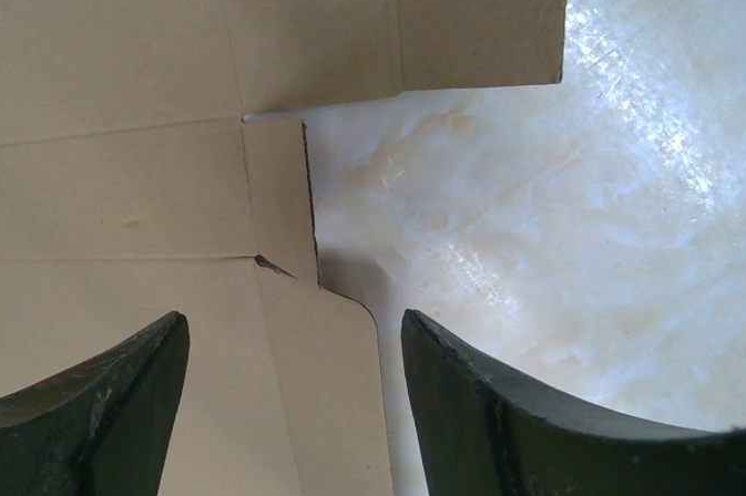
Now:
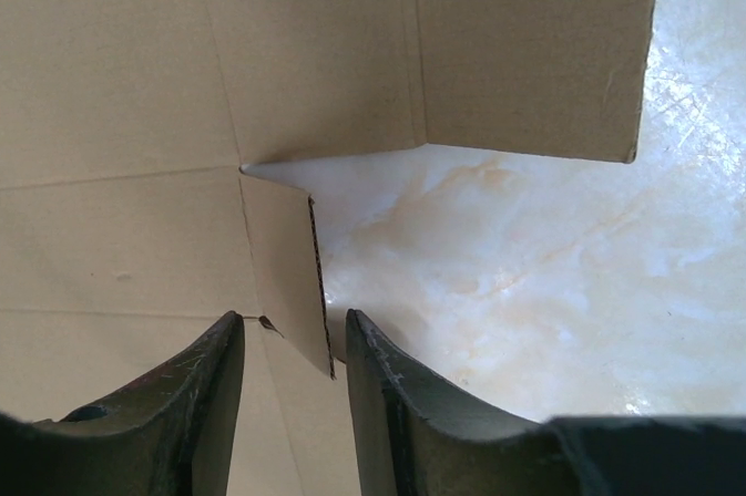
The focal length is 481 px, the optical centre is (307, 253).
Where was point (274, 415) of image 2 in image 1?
[265, 354]
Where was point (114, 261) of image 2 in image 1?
[123, 209]
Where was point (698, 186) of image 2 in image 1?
[626, 127]
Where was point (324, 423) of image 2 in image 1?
[310, 360]
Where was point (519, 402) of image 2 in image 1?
[486, 332]
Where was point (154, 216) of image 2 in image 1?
[163, 164]
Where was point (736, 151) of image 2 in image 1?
[654, 96]
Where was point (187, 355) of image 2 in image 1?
on the gripper
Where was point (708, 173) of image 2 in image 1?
[633, 115]
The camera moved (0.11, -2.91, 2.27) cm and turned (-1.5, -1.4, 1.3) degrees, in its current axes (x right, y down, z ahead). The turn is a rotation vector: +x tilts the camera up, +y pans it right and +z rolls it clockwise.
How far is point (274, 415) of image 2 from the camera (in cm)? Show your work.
Match in image 1: (265, 354)
Lens distortion: small
Without the rotation = (265, 354) rotated by (1.5, 1.4, -1.3) degrees = (279, 342)
Disparity in y = 342 - 415 = -73 px
Pixels from centre = 342 - 253 = 89 px
Depth = (focal length * move down - pixels from centre * move ahead) / disparity = (481 * (-2.91) - 89 * 2.27) / (-73) = (-1399.71 - 202.03) / (-73) = -1601.74 / (-73) = 21.9 cm
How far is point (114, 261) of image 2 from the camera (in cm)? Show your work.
Match in image 1: (123, 209)
Lens distortion: small
Without the rotation = (123, 209) rotated by (1.5, 1.4, -1.3) degrees = (135, 201)
Disparity in y = 201 - 261 = -60 px
Pixels from centre = 201 - 253 = -52 px
Depth = (focal length * move down - pixels from centre * move ahead) / disparity = (481 * (-2.91) - (-52) * 2.27) / (-60) = (-1399.71 - (-118.04)) / (-60) = -1281.67 / (-60) = 21.4 cm
